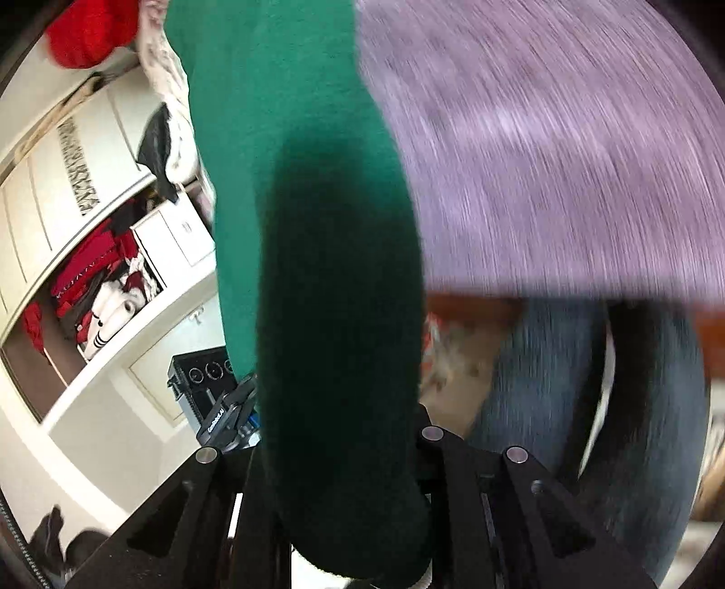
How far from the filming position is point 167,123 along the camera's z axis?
567mm

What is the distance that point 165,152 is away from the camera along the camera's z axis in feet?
2.067

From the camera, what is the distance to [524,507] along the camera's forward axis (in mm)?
43

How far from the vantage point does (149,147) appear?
0.584 m

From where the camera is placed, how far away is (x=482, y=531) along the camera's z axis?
41mm

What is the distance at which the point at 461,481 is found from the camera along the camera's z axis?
0.058 metres

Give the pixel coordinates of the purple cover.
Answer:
(567, 145)

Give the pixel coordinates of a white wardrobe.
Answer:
(91,218)
